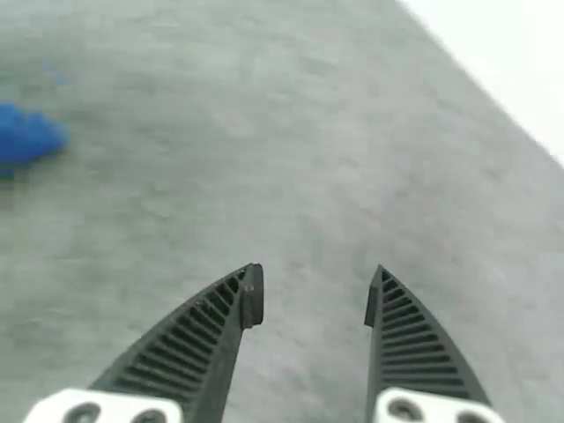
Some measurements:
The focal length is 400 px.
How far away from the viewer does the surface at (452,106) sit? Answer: 288 mm.
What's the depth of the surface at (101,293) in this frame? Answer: 225 mm.
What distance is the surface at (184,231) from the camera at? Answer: 238 mm.
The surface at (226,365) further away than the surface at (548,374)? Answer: No.
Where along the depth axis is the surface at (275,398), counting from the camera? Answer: 241 mm.
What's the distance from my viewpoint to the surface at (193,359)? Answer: 91 mm.
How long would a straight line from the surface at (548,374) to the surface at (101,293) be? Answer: 309 mm.
